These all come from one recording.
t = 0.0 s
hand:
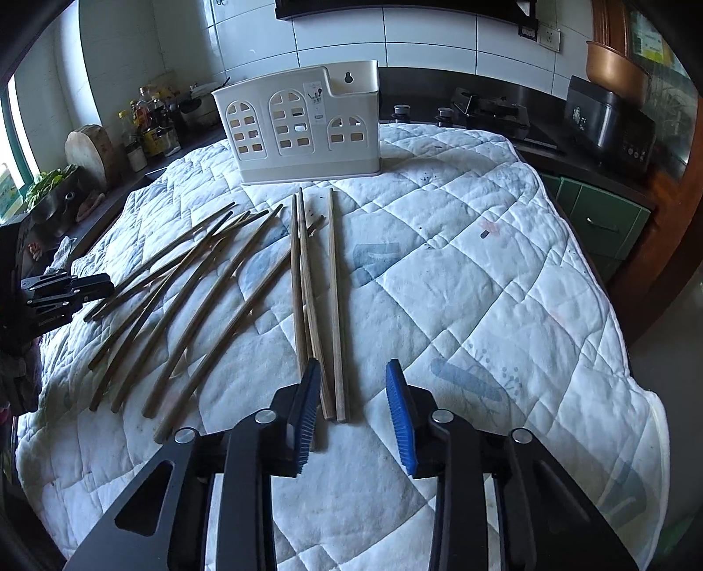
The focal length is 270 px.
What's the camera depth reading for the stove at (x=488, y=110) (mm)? about 539 millimetres
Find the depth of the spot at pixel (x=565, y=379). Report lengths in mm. about 131 millimetres
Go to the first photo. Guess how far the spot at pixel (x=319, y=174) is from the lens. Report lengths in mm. about 304 millimetres
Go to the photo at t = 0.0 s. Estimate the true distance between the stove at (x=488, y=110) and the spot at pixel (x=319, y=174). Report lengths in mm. about 604 millimetres
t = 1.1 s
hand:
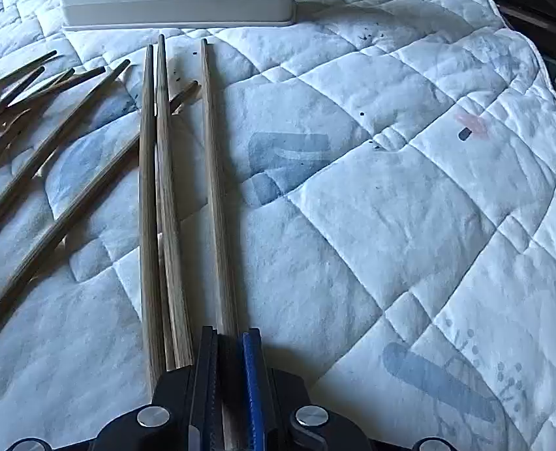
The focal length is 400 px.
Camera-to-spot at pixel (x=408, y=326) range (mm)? about 136 millimetres
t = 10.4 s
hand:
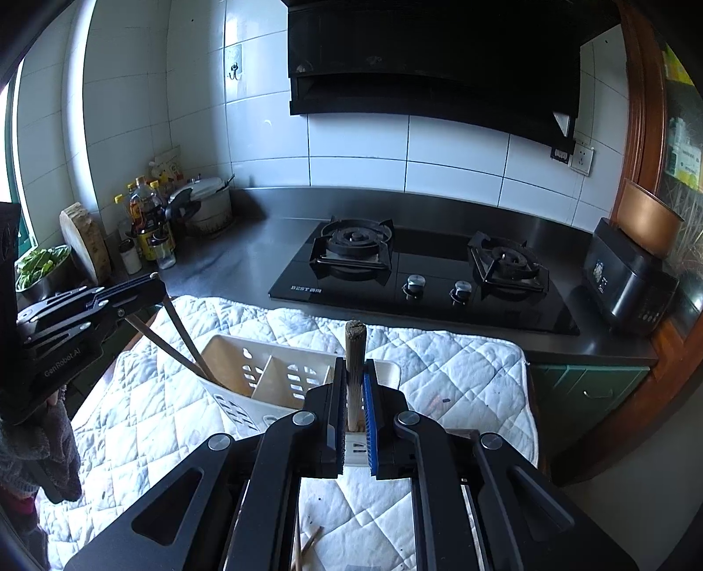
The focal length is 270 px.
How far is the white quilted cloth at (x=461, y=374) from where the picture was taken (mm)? about 386 millimetres
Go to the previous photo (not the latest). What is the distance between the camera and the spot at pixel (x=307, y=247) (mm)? about 153 millimetres
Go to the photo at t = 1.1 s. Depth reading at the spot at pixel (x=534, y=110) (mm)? about 231 millimetres
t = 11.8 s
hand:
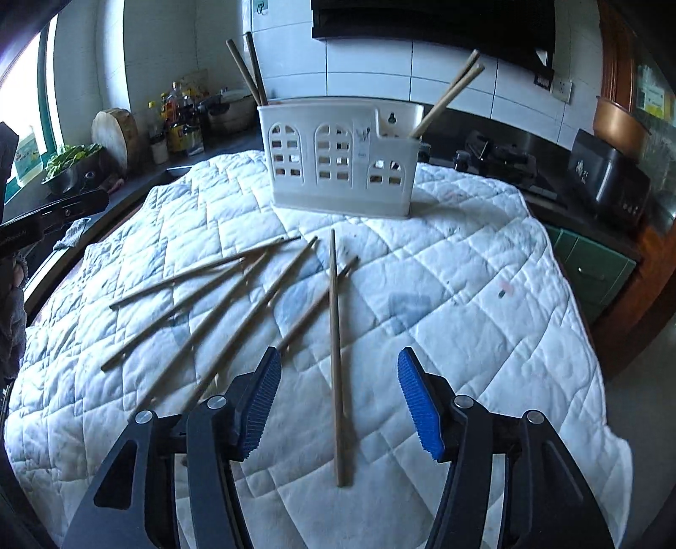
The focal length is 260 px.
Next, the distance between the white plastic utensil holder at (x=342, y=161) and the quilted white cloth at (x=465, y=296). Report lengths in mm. about 198 millimetres
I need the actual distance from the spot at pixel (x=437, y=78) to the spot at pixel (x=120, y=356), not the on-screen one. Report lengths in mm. about 1134 millimetres
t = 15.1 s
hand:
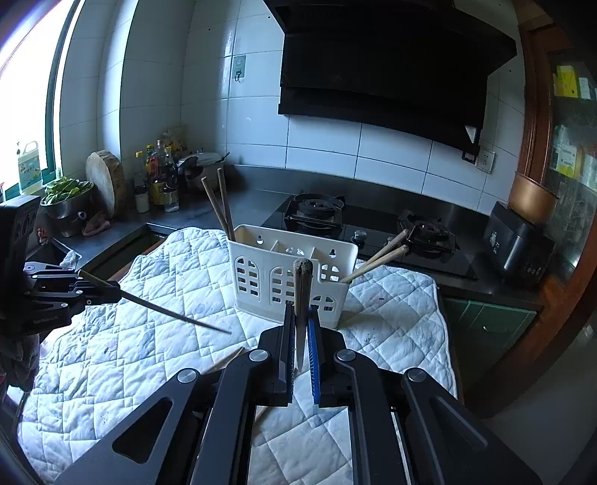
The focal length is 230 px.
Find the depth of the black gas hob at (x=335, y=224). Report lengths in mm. about 779 millimetres
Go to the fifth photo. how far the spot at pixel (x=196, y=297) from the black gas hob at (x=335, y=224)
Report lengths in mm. about 527 millimetres
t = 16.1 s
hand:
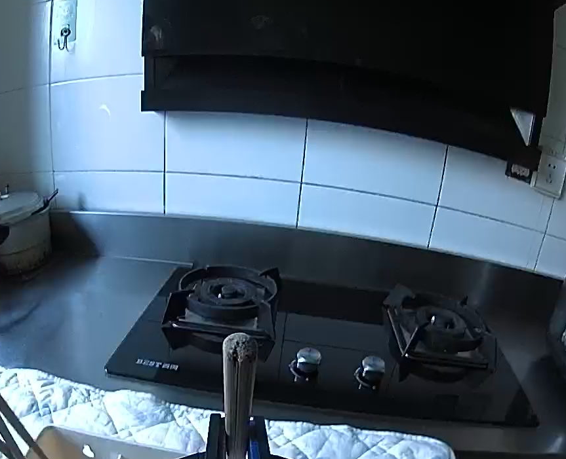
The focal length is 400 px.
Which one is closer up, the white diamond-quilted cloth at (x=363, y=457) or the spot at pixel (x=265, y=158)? the white diamond-quilted cloth at (x=363, y=457)
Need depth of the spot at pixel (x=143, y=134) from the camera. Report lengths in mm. about 928 millimetres
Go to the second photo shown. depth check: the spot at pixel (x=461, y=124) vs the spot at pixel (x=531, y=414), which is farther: the spot at pixel (x=461, y=124)
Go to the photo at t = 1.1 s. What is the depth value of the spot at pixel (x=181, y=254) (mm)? about 147 millimetres
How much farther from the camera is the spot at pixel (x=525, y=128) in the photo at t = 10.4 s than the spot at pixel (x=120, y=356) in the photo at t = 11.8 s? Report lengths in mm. 375 millimetres
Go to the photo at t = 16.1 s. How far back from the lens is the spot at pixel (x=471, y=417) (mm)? about 550 millimetres
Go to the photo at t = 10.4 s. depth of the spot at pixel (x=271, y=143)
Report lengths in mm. about 809 millimetres
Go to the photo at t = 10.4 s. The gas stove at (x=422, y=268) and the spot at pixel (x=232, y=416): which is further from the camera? the gas stove at (x=422, y=268)
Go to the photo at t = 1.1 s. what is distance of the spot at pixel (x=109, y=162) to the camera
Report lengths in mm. about 169 millimetres
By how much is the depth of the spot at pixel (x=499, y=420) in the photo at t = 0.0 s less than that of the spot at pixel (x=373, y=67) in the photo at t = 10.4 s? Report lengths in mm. 407 millimetres
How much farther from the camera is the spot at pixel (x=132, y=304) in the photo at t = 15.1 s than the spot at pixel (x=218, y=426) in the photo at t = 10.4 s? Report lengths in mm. 56 millimetres
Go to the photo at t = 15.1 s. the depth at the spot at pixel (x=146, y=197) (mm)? about 794 millimetres
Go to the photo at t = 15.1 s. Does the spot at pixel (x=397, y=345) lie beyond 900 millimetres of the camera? nope
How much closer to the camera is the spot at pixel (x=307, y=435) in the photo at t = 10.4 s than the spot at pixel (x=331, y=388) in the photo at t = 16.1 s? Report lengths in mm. 516 millimetres
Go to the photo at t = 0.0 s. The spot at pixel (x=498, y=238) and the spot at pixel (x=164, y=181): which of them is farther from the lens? the spot at pixel (x=164, y=181)
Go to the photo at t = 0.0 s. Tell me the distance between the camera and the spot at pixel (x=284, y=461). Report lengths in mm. about 63 millimetres
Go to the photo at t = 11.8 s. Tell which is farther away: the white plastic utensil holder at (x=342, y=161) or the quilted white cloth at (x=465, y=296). the white plastic utensil holder
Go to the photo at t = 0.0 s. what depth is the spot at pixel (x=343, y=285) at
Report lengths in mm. about 198 millimetres
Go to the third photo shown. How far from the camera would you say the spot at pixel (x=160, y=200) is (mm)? about 666 millimetres
